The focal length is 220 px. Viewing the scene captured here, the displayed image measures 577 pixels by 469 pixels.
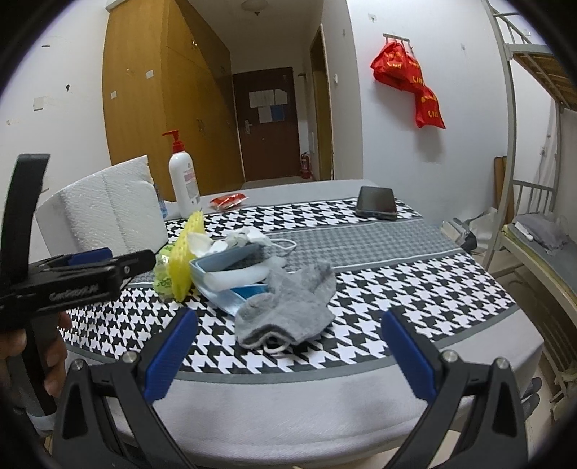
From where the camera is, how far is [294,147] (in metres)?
3.65

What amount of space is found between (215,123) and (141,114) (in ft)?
4.26

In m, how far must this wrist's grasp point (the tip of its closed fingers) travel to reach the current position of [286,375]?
0.06

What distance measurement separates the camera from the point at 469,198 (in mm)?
1371

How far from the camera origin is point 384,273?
0.24 metres

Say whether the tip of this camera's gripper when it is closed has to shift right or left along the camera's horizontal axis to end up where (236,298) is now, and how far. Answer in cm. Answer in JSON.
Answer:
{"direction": "left", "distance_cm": 4.9}

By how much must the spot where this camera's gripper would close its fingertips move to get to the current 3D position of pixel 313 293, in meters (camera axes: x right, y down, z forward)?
(0.022, 0.008, 0.074)

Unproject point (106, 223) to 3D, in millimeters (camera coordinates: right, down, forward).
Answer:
(-243, -30, 218)

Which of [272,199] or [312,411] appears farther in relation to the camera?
[272,199]

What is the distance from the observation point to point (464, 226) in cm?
125.7

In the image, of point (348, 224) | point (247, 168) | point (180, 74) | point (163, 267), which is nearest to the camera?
point (163, 267)

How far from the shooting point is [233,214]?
44.3cm

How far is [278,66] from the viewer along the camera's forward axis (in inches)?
113.24

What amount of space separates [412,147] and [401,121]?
19.6 cm

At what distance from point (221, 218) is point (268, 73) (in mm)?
3842

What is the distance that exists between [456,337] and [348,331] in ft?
0.34

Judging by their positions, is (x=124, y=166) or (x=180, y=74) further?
(x=180, y=74)

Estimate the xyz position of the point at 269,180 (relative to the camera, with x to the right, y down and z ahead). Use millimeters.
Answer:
(-352, -1166, 3818)

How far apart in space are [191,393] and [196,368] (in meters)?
0.03

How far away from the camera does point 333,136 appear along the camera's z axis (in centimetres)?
187.9

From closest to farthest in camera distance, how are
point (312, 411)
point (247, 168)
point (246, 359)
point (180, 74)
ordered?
point (312, 411), point (246, 359), point (180, 74), point (247, 168)

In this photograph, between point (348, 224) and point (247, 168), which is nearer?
point (348, 224)

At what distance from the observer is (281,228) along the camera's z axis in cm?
36.4

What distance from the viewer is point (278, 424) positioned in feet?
0.36

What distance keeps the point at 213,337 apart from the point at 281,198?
1.237ft

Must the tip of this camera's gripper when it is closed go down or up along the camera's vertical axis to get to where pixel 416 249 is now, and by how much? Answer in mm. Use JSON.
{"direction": "up", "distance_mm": 31}

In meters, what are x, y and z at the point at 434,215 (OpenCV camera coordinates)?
(1.136, -0.233, 1.454)
